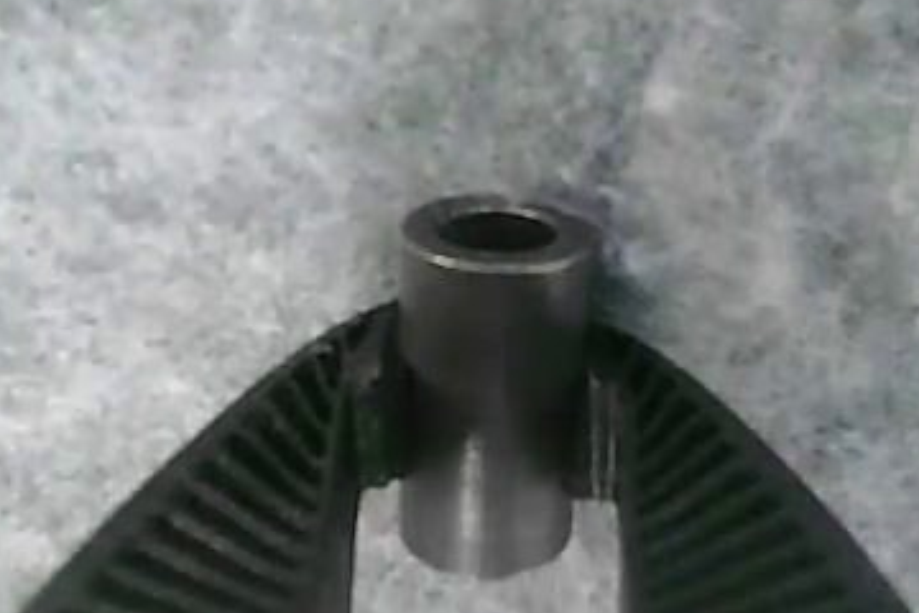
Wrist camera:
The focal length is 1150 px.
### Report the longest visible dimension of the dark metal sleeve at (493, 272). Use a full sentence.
The span of the dark metal sleeve at (493, 272) along its longest direction is 3.7 cm.

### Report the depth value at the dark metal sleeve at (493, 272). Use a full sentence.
Looking through the camera, the dark metal sleeve at (493, 272) is about 10.5 cm away.

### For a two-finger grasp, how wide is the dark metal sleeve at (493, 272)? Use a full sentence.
A gripper closing on the dark metal sleeve at (493, 272) needs an opening of about 1.7 cm.

